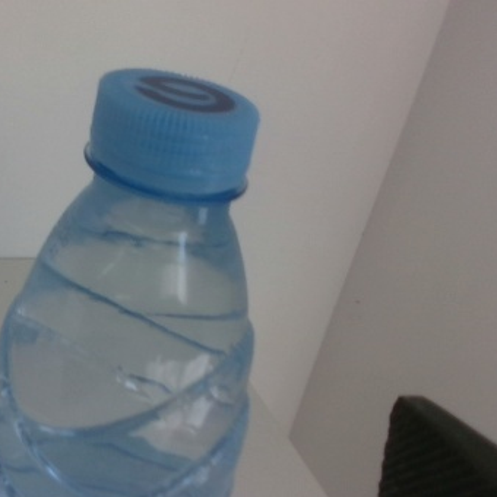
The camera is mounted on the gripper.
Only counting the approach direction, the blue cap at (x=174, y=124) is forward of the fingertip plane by 0.251 metres.
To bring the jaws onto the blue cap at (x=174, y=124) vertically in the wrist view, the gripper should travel 0.019 metres up.
